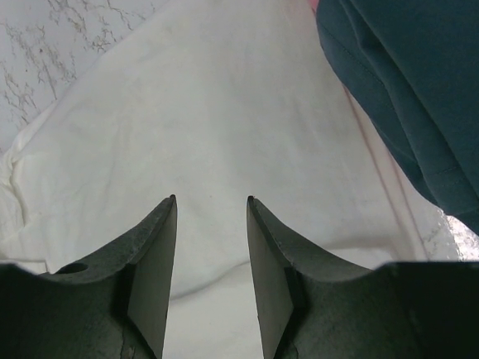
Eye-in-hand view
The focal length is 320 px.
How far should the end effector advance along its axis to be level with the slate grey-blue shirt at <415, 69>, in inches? ~1.7 inches.
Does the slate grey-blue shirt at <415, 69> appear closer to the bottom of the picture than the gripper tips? No.
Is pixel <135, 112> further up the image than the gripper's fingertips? Yes.
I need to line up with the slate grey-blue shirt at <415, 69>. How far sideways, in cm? Right: 9.2 centimetres.
